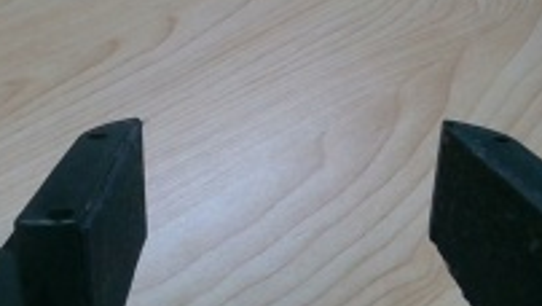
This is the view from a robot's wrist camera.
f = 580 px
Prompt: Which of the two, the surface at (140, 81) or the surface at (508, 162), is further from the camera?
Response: surface at (140, 81)

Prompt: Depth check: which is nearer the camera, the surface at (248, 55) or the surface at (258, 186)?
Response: surface at (258, 186)

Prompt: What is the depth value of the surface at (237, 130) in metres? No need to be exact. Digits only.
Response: 0.26

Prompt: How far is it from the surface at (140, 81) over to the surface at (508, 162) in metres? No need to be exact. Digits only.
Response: 0.20

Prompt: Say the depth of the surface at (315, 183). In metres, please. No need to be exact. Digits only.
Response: 0.25

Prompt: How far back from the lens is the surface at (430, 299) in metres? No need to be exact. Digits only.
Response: 0.23

